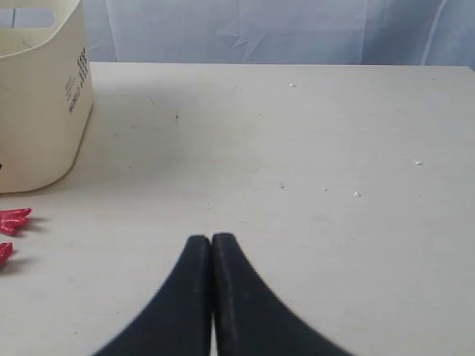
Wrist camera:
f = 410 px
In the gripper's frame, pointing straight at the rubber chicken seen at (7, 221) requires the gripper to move down.
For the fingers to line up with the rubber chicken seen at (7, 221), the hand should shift 17.2 cm left.
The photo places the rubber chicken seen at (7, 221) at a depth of 35.7 cm.
